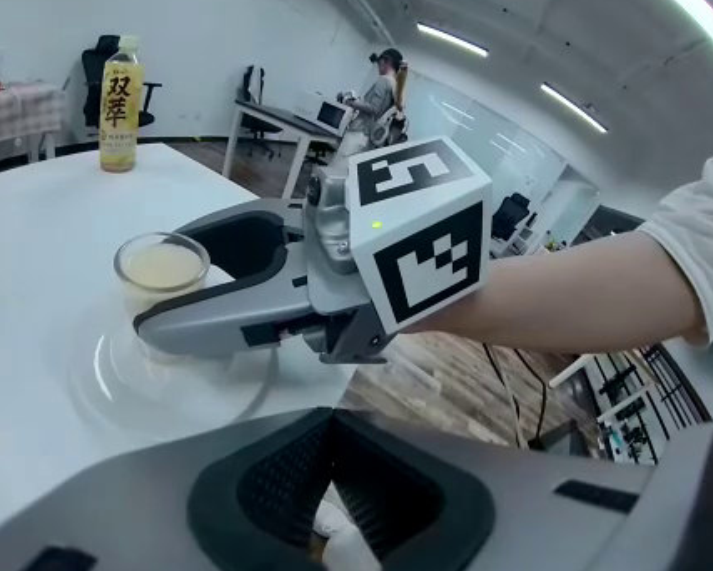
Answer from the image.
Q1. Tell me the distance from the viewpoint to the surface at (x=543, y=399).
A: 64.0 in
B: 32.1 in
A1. A: 64.0 in

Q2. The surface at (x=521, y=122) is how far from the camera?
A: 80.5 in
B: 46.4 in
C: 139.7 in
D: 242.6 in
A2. C: 139.7 in

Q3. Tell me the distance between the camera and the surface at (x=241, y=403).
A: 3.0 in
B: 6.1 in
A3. B: 6.1 in

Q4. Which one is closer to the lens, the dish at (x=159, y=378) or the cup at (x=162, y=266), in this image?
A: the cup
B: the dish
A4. A: the cup

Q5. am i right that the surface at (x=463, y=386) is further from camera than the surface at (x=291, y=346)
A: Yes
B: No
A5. A: Yes

